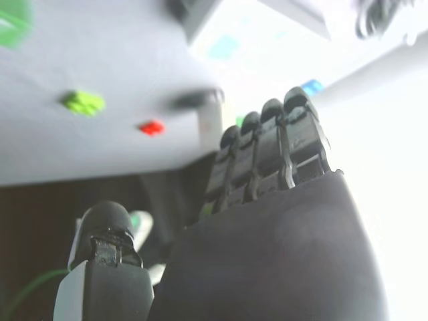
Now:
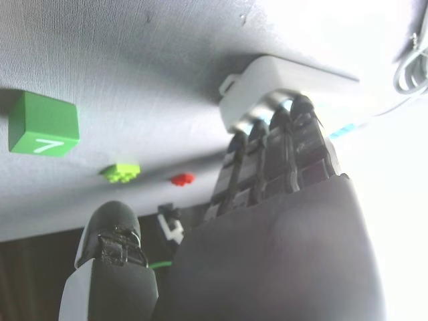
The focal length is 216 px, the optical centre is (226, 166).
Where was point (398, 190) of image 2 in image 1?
[357, 150]
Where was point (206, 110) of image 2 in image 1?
[170, 29]
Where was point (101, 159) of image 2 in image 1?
[59, 80]
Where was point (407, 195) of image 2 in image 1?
[364, 155]
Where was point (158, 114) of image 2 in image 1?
[120, 27]
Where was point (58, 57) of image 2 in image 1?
out of view
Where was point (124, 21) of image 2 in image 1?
out of view
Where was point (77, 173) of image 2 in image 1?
[35, 100]
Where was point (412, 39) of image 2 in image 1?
out of view
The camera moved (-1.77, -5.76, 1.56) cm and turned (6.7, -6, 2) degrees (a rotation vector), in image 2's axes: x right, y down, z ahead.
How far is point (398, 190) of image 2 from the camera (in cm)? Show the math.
Match in image 1: (357, 150)
Lens distortion: small
Without the rotation = (357, 150) rotated by (-6.7, 6, -2) degrees = (389, 170)
Parallax in y = 170 - 190 = -20 px
Pixels from centre = 170 - 166 = 4 px
Depth = (focal length * move down - pixels from centre * move ahead) / parallax = (216 * (-5.76) - 4 * 1.56) / (-20) = (-1244.16 - 6.24) / (-20) = -1250.4 / (-20) = 62.5 cm
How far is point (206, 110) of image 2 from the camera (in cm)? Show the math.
Match in image 1: (170, 29)
Lens distortion: small
Without the rotation = (170, 29) rotated by (-6.7, 6, -2) degrees = (192, 66)
Parallax in y = 66 - 110 = -44 px
Pixels from centre = 66 - 166 = -100 px
Depth = (focal length * move down - pixels from centre * move ahead) / parallax = (216 * (-5.76) - (-100) * 1.56) / (-44) = (-1244.16 - (-156)) / (-44) = -1088.16 / (-44) = 24.7 cm
